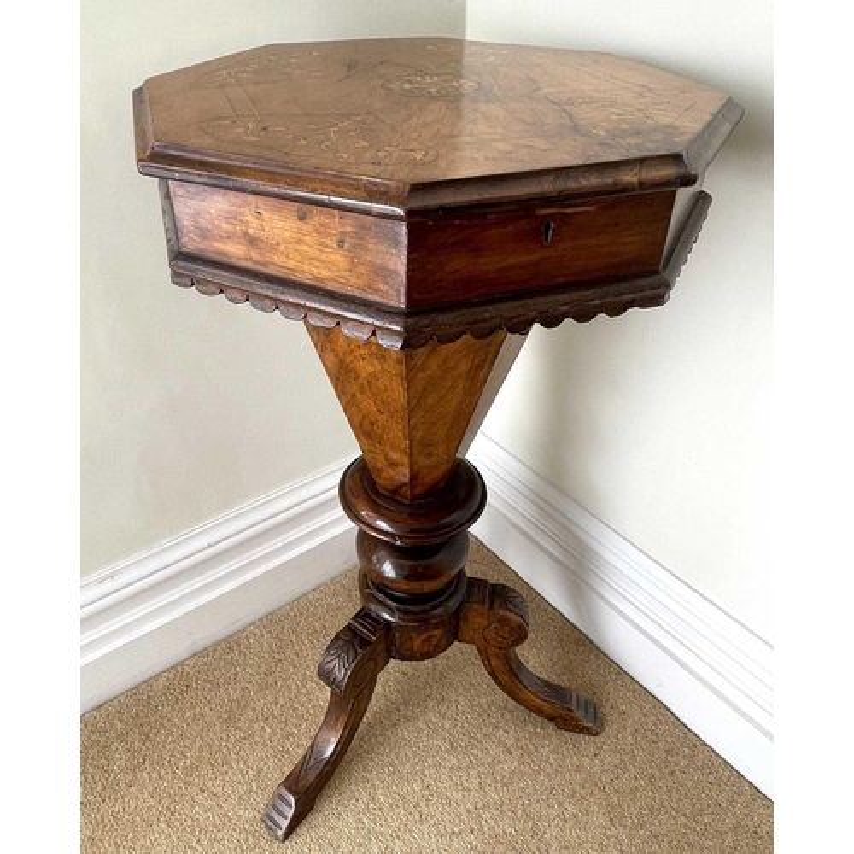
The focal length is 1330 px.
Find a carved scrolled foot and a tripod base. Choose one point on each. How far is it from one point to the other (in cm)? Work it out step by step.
Carved scrolled foot: at (339, 719), depth: about 130.7 cm
Tripod base: at (373, 653), depth: about 128.5 cm
Difference across the image: about 7.7 cm
Depth difference = 130.7 - 128.5 = 2.2 cm
Straight-line distance = sqrt(difference across the image^2 + depth difference^2) = sqrt(7.7^2 + 2.2^2) = 8.0 cm
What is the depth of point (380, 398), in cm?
110.3
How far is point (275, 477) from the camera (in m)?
1.492
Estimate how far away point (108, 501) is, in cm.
135.4
